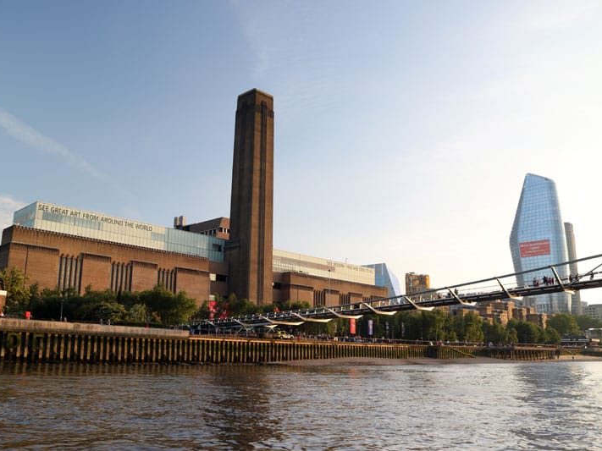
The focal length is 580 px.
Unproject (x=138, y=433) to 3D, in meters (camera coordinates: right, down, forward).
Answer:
(-6.61, 8.47, 23.20)

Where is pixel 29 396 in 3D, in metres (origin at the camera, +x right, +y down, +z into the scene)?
(-15.74, 9.91, 32.93)

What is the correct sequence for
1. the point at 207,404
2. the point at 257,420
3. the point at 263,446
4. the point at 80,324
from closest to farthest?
the point at 263,446, the point at 257,420, the point at 207,404, the point at 80,324

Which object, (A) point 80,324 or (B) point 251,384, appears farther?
(A) point 80,324

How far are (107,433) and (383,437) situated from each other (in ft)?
37.6

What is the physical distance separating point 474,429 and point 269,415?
10.1 meters

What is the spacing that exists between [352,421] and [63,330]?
51080mm

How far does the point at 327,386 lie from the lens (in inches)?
1961

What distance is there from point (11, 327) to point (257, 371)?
29.3m

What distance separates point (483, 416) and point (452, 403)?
272 inches

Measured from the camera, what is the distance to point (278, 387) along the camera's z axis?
46560 millimetres

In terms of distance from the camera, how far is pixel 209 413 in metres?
29.7

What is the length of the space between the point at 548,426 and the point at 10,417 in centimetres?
2575

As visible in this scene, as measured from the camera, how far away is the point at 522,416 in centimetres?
3256

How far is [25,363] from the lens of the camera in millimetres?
63327

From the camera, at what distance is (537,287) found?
204 ft

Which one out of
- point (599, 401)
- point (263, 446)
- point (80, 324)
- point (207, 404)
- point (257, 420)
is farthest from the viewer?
point (80, 324)

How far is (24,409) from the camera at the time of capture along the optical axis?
27.8m

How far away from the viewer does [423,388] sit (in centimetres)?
5040

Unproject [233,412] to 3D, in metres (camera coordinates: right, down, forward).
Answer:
(-3.61, 9.97, 30.54)

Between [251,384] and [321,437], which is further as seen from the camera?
[251,384]

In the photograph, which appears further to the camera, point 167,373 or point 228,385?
point 167,373

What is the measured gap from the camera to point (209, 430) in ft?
80.9
